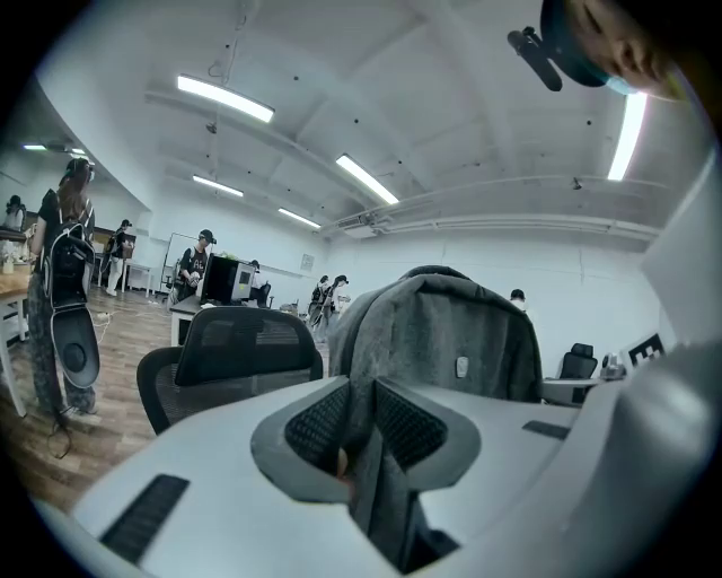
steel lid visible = false
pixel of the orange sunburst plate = not in this picture
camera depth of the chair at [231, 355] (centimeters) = 32.5
